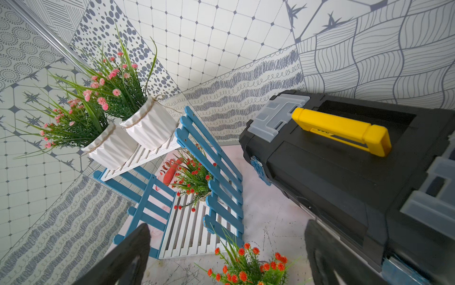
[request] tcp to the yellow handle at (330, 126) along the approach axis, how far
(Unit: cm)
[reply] about 14.5 centimetres
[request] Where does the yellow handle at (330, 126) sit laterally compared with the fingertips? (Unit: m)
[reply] 0.146 metres right
